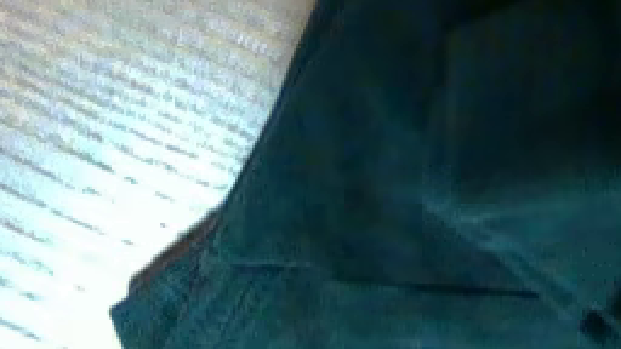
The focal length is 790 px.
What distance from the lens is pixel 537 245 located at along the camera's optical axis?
0.147 m

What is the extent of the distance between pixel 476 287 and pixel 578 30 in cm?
5.4

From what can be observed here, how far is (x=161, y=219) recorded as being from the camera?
0.526 feet

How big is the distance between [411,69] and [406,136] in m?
0.013

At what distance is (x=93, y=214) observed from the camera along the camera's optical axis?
16.1 centimetres

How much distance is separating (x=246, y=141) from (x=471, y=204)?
0.149 ft

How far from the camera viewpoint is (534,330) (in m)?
0.154

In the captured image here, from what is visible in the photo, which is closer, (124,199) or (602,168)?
(602,168)

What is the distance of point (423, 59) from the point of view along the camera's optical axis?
0.481 feet

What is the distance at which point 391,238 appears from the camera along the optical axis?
15.5 cm

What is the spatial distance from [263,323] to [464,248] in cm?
4.3

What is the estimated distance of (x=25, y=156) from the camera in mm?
159

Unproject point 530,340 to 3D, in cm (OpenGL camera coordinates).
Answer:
(4.5, -3.4, -15.5)

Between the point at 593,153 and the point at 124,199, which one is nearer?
the point at 593,153

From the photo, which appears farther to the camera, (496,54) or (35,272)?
(35,272)

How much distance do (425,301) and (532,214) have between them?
0.029 metres

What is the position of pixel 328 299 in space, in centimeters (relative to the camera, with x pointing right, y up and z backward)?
(0.4, -2.5, -15.8)

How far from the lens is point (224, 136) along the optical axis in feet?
0.513

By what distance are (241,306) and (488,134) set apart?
0.060 m

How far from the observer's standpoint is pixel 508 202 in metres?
0.141

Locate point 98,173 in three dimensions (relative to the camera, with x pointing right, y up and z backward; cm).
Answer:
(-4.0, 0.0, -15.9)
